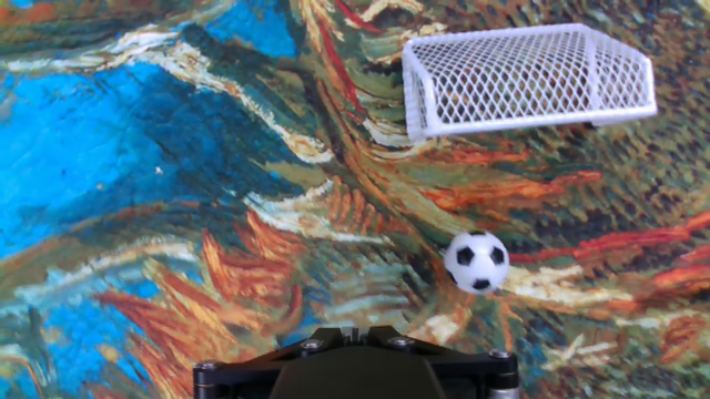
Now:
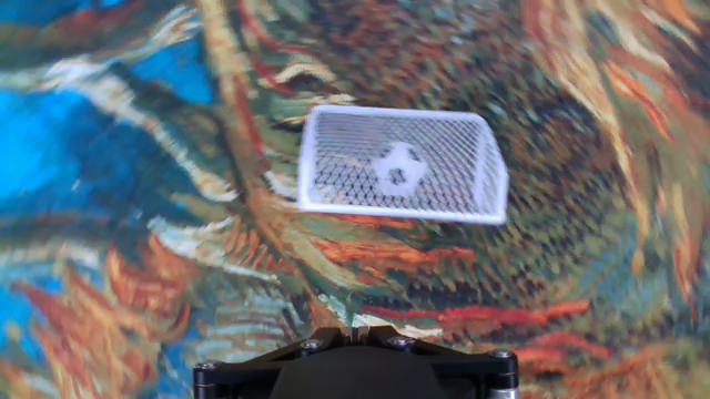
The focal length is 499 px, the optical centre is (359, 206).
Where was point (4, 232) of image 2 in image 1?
[83, 235]
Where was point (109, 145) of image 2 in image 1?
[189, 120]
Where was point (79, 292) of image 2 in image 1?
[176, 292]
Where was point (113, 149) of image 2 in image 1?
[194, 123]
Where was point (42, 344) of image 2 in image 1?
[143, 360]
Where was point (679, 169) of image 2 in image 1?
out of view
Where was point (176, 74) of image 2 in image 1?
[253, 31]
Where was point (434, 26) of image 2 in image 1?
out of view
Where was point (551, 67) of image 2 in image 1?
out of view
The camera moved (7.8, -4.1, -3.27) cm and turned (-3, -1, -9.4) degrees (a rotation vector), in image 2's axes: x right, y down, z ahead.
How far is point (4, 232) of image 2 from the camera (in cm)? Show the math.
Same point in image 1: (83, 235)
Lens distortion: small
Corrected for the turn = (83, 235) rotated by (3, 1, 9.4) degrees = (95, 164)
Shift in x = 95 - 4 = 91 px
Pixels from centre = 95 - 359 = -264 px
Depth = (focal length · move right - pixels from centre · move ahead) / shift = (499 · 7.8 - (-264) · (-3.27)) / 91 = (3892.2 - 863.28) / 91 = 3028.92 / 91 = 33.3 cm
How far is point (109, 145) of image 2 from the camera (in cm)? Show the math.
Same point in image 1: (189, 120)
Lens distortion: small
Corrected for the turn = (189, 120) rotated by (3, 1, 9.4) degrees = (215, 67)
Shift in x = 215 - 109 = 106 px
Pixels from centre = 215 - 359 = -144 px
Depth = (focal length · move right - pixels from centre · move ahead) / shift = (499 · 7.8 - (-144) · (-3.27)) / 106 = (3892.2 - 470.88) / 106 = 3421.32 / 106 = 32.3 cm
